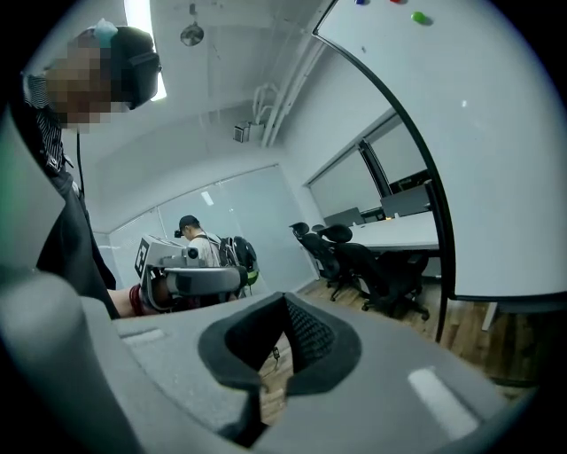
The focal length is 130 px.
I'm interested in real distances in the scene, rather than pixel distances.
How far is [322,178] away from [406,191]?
1.42m

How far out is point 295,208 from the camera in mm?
2549

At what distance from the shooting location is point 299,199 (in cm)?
257.8

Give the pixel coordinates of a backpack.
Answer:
(238,253)

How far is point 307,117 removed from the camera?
5.942 feet

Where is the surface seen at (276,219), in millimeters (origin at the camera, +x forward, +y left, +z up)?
(2421, 168, 115)

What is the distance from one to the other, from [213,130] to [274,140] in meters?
1.28

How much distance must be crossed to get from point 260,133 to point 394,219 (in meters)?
2.74

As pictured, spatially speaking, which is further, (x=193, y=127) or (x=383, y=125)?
(x=193, y=127)

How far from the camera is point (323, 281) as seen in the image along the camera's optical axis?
2.31m

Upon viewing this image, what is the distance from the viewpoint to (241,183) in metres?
2.33

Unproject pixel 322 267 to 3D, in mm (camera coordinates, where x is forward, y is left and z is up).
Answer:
(1737, -484, -560)

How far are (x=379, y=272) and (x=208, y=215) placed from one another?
2.41 m

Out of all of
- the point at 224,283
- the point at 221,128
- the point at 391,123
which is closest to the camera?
the point at 224,283

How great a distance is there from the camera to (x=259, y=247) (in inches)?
89.28

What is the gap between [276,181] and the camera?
252.5cm

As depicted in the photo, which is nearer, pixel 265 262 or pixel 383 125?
pixel 383 125

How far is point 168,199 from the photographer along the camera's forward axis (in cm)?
192.2
